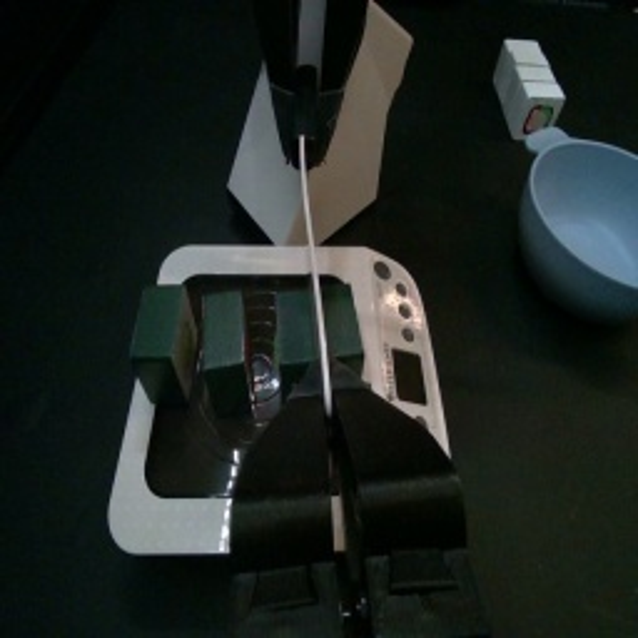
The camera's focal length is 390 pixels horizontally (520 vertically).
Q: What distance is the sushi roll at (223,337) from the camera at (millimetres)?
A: 184 millimetres
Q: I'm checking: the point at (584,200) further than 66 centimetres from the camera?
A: no
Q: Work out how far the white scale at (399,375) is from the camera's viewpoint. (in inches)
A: 8.5 inches
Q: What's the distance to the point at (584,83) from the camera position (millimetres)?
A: 426 millimetres
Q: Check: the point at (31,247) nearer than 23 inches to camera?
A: yes
